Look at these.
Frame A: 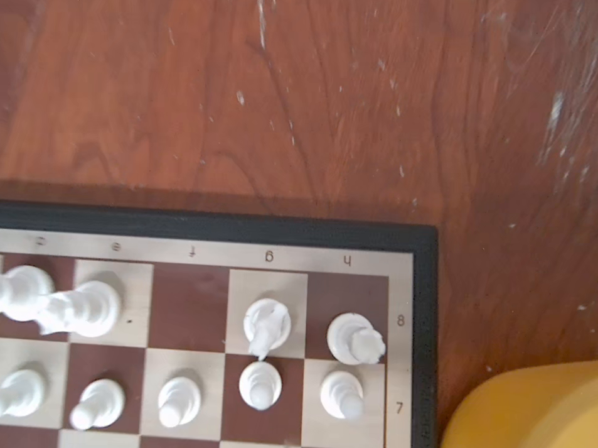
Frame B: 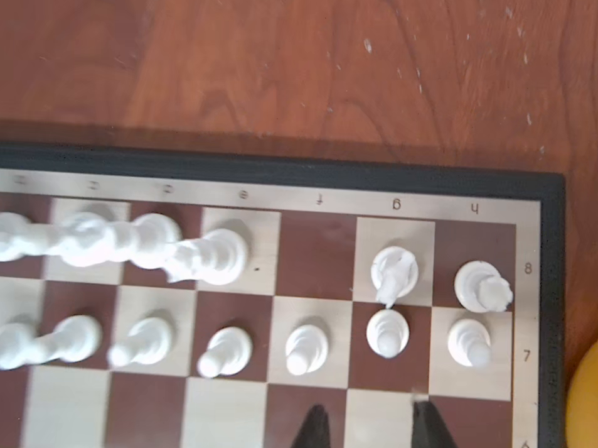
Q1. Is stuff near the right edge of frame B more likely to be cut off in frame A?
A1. no

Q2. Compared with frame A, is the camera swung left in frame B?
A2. yes

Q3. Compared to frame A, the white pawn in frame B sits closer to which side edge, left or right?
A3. right

